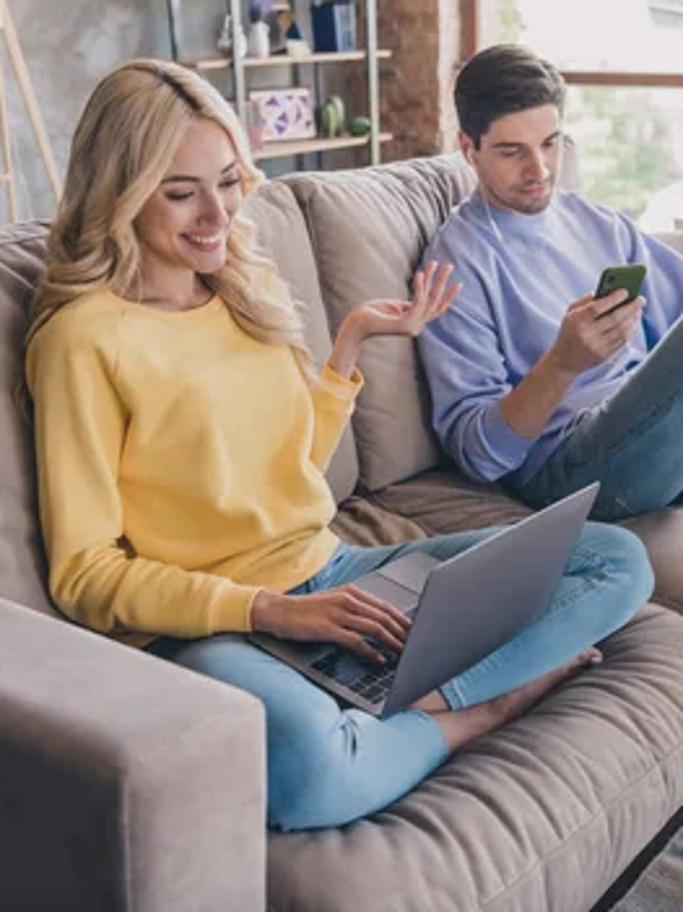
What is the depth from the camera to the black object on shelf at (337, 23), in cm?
534.4
